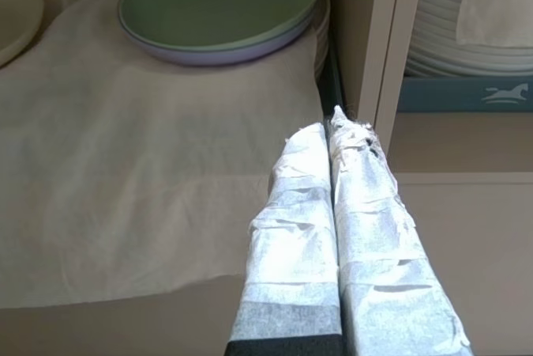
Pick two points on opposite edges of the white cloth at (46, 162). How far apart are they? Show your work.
True span: about 25.8 cm
Edge pixels: (38, 43), (57, 304)
Span in the image = sqrt((57 - 38)^2 + (304 - 43)^2) = 262 px
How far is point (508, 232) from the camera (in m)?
0.524
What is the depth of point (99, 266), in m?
0.495
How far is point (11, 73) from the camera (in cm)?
46.1
